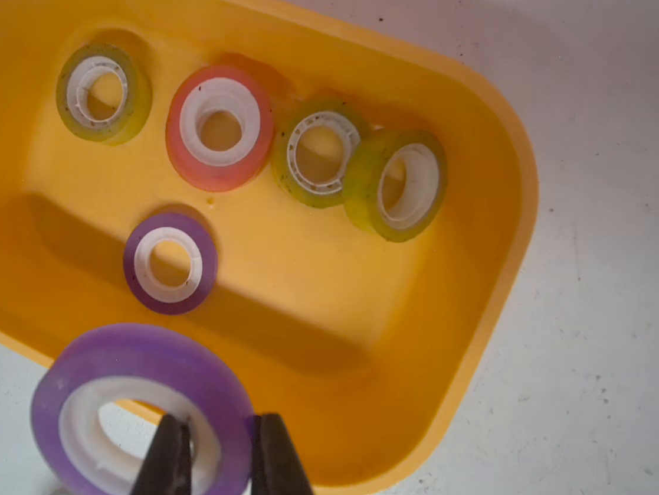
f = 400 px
Q1. If I'm looking through this camera, how far away is the surface at <232, 485>? A rough figure will do.
A1. 92 millimetres

Q2. Checking: how far is the surface at <648, 59> from my camera right now? A rough figure will do.
A2. 217 millimetres

Q3. Which is farther away in this picture, the surface at <303, 435> or the surface at <600, 195>?
A3. The surface at <600, 195>

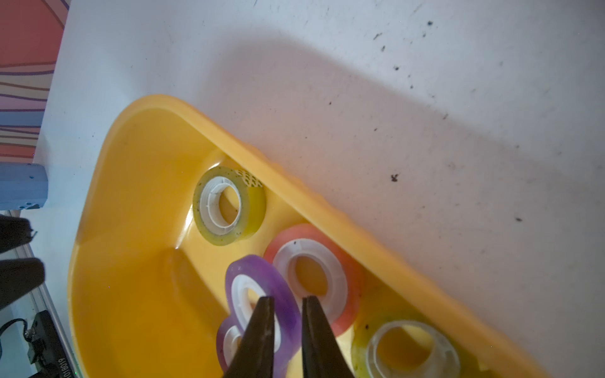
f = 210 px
Q4. If I'm looking through this camera, how far away is the surface at <249, 193>? A rough figure will do.
A4. 132 millimetres

Q5. Checking: how far is the surface at <146, 155> from my camera right now? A rough figure will do.
A5. 127 millimetres

Q6. Which is farther away in this picture, the surface at <118, 159> or the surface at <404, 310>?
A6. The surface at <118, 159>

